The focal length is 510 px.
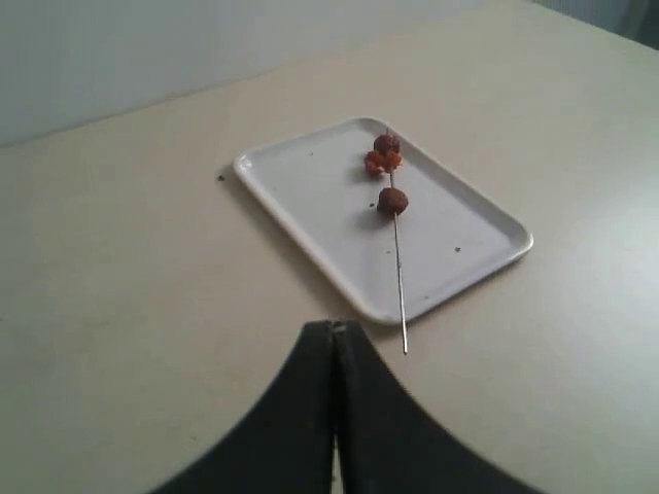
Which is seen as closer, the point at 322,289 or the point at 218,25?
the point at 322,289

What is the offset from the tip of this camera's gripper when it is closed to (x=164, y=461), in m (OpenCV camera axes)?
(-0.100, 0.110, 0.186)

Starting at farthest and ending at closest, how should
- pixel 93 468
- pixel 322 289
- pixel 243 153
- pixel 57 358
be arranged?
pixel 243 153 → pixel 322 289 → pixel 57 358 → pixel 93 468

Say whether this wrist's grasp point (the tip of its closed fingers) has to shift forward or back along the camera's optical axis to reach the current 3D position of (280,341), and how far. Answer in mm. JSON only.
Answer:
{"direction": "forward", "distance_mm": 253}

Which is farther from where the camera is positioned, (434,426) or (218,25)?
(218,25)

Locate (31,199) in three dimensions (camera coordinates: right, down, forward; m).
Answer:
(-0.273, -0.023, 0.471)

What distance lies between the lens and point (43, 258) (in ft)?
1.374

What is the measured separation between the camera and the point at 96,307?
1.267 ft

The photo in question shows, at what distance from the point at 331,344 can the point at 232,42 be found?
1.942 ft

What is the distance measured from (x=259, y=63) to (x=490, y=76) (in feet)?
1.047

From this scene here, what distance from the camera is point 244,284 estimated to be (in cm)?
41.0

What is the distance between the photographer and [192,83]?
0.623 metres

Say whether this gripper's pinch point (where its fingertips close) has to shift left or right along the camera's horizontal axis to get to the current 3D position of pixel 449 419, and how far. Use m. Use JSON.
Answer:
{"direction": "right", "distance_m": 0.078}

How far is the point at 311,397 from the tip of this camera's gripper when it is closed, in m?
0.038

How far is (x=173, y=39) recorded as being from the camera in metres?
0.575

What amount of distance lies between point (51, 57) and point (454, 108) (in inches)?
17.82

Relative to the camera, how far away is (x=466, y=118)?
2.042ft

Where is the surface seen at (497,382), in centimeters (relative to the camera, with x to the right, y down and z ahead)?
(11.9, 11.1, 35.8)

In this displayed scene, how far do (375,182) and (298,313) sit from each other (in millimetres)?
181

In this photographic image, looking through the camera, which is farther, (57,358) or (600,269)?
(600,269)

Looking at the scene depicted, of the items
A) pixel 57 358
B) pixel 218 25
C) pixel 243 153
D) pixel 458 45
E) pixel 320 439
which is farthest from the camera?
pixel 458 45

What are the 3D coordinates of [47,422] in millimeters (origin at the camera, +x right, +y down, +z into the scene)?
(-175, 124, 320)

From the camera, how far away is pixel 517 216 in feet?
1.613

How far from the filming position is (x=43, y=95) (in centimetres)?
52.2

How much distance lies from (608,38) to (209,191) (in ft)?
2.360

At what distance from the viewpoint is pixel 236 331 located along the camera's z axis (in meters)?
0.376

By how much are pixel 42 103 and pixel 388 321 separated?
41.8 cm
